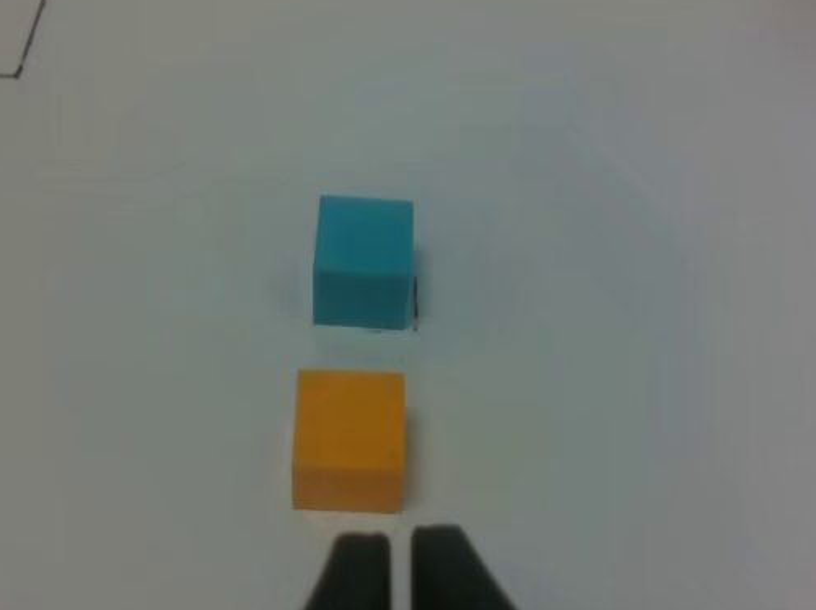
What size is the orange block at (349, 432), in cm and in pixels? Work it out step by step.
Real span ≈ 5.2 cm
Edge pixels: (349, 371), (349, 509)
Span in pixels = 509 - 371 = 138 px
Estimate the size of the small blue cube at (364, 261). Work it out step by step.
Real span ≈ 5.4 cm
Edge pixels: (361, 326), (368, 199)
Span in pixels = √((368 - 361)² + (326 - 199)²) = 127 px
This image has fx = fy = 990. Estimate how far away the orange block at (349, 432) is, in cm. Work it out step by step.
Distance = focal length × real span / span in pixels = 990 × 5.2 / 138 = 37.3 cm
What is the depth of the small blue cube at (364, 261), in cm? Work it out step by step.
Distance = focal length × real span / span in pixels = 990 × 5.4 / 127 = 42.1 cm
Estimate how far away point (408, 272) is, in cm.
40.3
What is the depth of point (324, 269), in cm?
40.2
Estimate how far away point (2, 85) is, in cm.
50.9
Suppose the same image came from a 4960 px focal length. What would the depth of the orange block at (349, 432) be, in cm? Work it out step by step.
Distance = focal length × real span / span in pixels = 4960 × 5.2 / 138 = 186.9 cm
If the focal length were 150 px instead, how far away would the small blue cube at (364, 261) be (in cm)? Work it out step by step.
Distance = focal length × real span / span in pixels = 150 × 5.4 / 127 = 6.4 cm
